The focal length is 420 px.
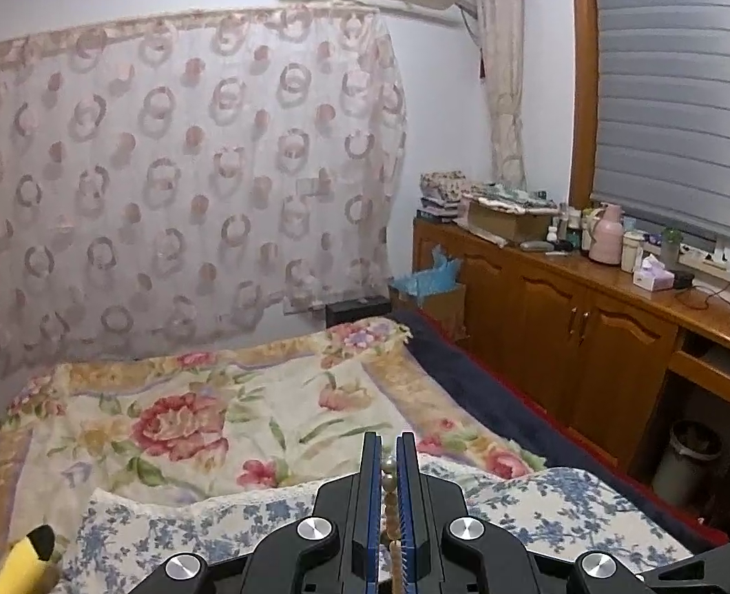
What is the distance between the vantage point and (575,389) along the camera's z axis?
4.797 ft

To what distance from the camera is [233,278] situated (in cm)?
198.3

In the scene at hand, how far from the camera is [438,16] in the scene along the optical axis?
1.99m

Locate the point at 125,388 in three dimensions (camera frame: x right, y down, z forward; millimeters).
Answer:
(-721, 254, 1102)

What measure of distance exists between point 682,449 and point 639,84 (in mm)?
1539

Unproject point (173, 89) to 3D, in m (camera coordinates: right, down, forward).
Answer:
(-0.851, -0.935, 1.588)

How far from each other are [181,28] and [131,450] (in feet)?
5.64

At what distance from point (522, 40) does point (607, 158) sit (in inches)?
31.34

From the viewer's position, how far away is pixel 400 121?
2081mm

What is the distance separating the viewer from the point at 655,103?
1368 millimetres

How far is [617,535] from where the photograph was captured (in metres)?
0.35

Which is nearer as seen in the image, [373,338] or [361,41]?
[373,338]

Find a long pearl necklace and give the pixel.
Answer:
(390, 502)

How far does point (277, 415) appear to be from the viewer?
40.80 inches

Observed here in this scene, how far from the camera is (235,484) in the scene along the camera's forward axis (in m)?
0.79

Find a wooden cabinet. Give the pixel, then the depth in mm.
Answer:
[596, 340], 1345 mm

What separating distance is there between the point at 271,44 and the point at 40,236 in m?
1.35

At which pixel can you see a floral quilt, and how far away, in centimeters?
(225,415), 102.6 centimeters

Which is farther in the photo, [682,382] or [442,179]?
[442,179]

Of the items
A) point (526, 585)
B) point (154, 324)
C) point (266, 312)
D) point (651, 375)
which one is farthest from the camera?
point (266, 312)
